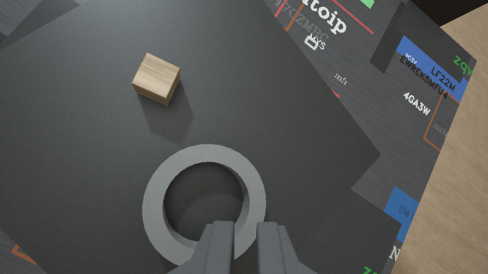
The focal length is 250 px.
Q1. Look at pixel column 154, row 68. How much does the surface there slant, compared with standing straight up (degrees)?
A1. 90

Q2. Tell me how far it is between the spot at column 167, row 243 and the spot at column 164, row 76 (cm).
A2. 14.0

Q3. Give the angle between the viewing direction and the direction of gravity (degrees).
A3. 16

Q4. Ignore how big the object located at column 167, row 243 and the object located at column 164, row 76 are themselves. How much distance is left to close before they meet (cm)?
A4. 4.5

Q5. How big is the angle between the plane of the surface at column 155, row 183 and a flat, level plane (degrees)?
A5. 0

